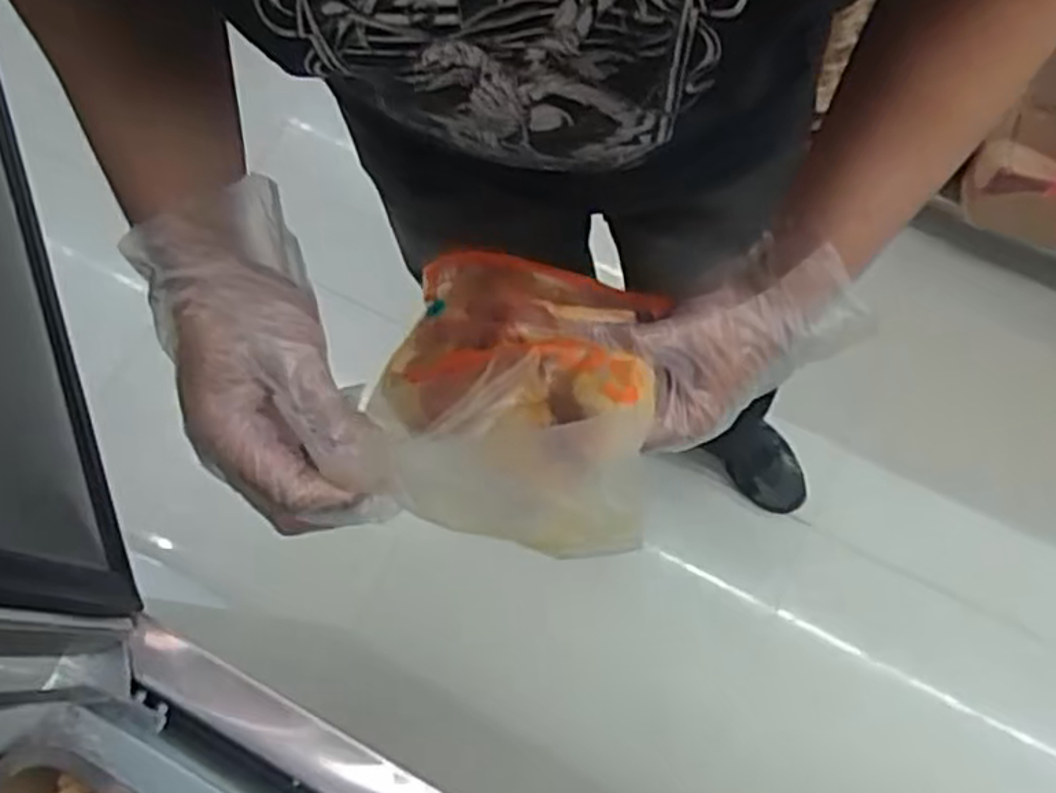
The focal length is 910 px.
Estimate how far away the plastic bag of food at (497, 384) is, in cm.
51.1
